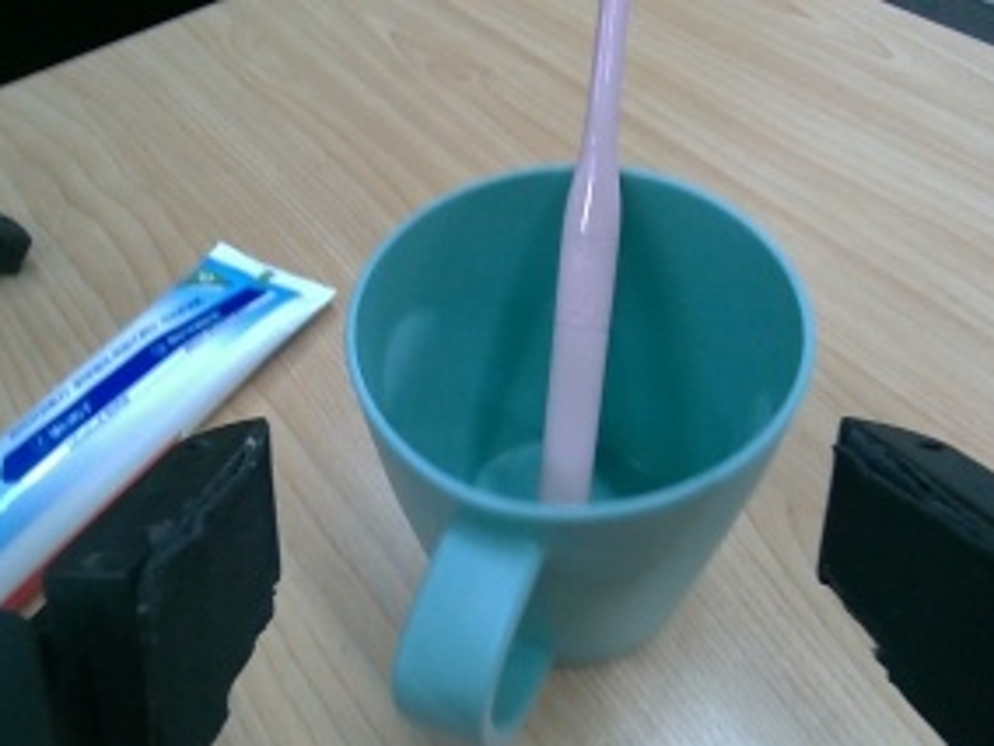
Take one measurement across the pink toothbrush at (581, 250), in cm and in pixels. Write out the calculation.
Physical size ≈ 1.2 cm
Edge pixels: (560, 249), (616, 254)
Size in pixels = √((616 − 560)² + (254 − 249)²) = 56 px
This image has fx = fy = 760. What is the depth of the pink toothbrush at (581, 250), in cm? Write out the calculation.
Distance from the camera = focal length × physical size / size in pixels = 760 × 1.2 / 56 = 16.3 cm
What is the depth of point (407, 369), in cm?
17.8
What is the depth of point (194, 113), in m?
0.376
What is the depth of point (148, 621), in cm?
6.5
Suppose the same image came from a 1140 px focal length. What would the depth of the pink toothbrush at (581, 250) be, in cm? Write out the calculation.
Distance from the camera = focal length × physical size / size in pixels = 1140 × 1.2 / 56 = 24.4 cm
